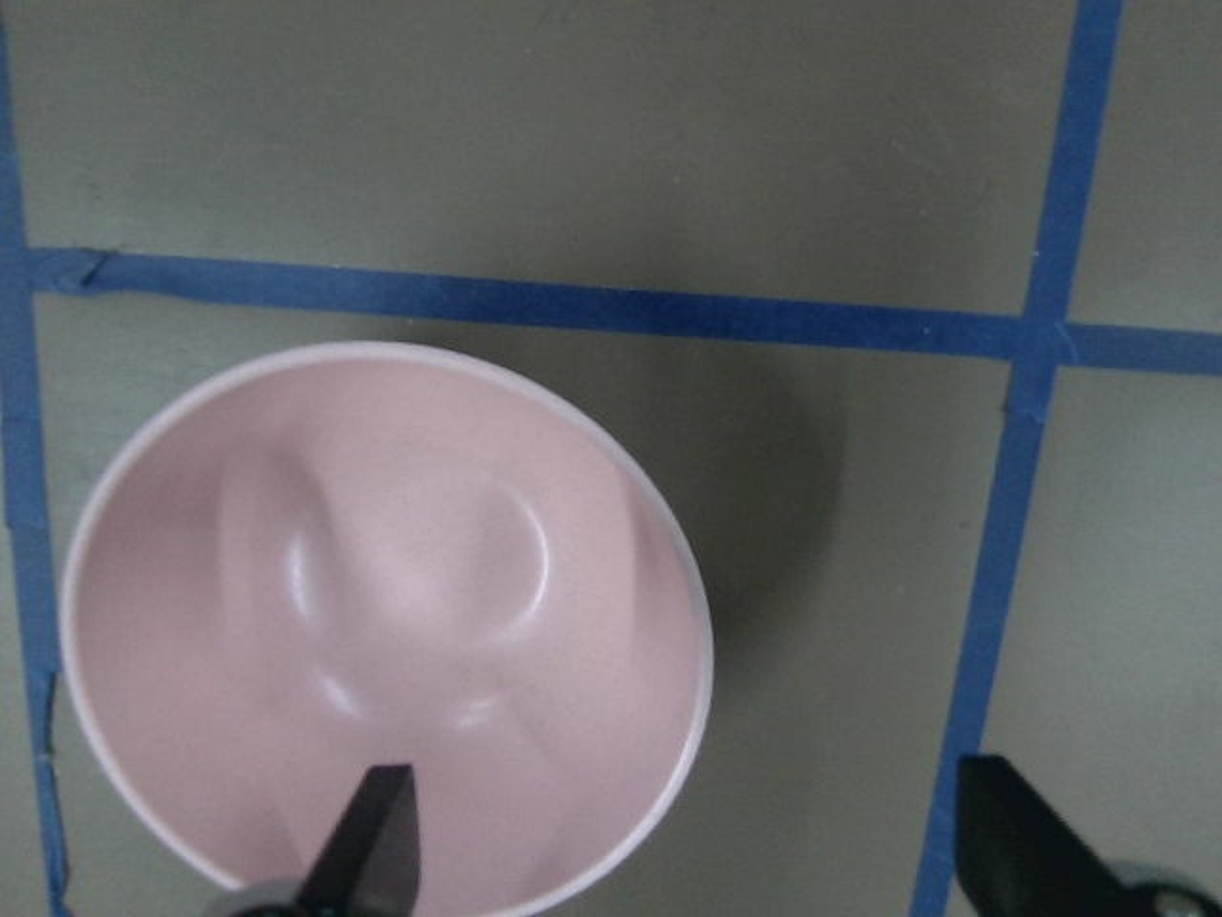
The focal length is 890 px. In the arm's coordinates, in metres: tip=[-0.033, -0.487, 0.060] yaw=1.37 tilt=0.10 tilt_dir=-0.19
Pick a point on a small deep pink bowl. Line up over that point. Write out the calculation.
Small deep pink bowl: pixel (363, 554)
Where the gripper would land: (676, 743)
Offset right in the image ≈ -0.074 m
Offset up in the image ≈ 0.024 m
Image right, in the arm's axes = (cos(yaw), sin(yaw)) = (cos(1.37), sin(1.37)) = (0.199, 0.980)
Image up, in the arm's axes = (-sin(yaw), cos(yaw)) = (-0.980, 0.199)
Move = offset right × image right + offset up × image up = -0.074 × (0.199, 0.980) + 0.024 × (-0.980, 0.199) = (-0.038, -0.068) m
New position = tip + move = (-0.033, -0.487) + (-0.038, -0.068) = (-0.071, -0.555) m
Length of the move = √((-0.038)² + (-0.068)²) = 0.078 m
Lined up already (within 0.02 m)? 0.078 ≥ 0.02, so no
